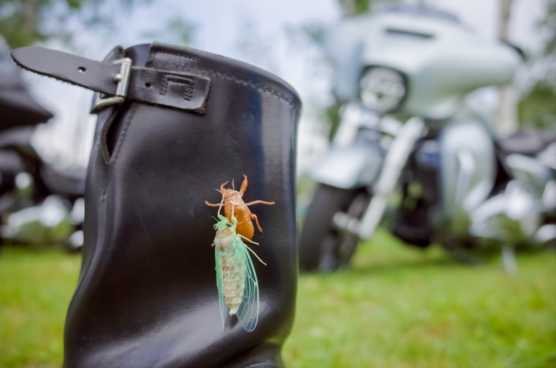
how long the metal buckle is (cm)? about 3 centimeters
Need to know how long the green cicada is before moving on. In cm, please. about 7 centimeters
